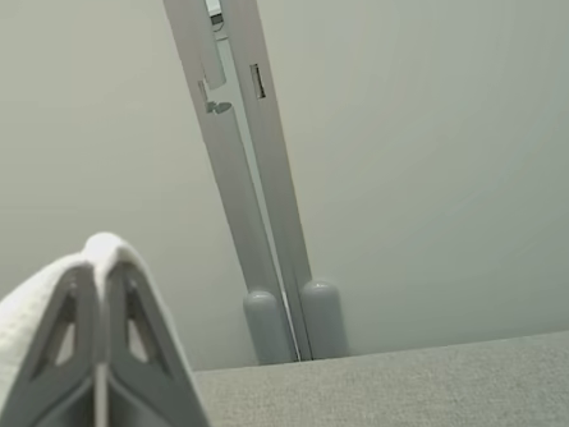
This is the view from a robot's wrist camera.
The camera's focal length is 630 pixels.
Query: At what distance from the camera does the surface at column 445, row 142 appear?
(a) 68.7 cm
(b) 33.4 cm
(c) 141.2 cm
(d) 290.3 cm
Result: a
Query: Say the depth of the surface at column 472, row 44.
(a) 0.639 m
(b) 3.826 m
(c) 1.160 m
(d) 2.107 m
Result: a
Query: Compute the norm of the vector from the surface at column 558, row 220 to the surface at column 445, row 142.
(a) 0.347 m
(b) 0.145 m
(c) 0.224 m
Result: b
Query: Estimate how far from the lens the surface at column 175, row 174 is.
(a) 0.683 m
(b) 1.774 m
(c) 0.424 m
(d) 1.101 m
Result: a
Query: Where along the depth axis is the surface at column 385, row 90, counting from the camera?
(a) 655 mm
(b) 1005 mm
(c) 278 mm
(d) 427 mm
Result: a
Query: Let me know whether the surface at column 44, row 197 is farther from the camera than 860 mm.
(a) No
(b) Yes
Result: a
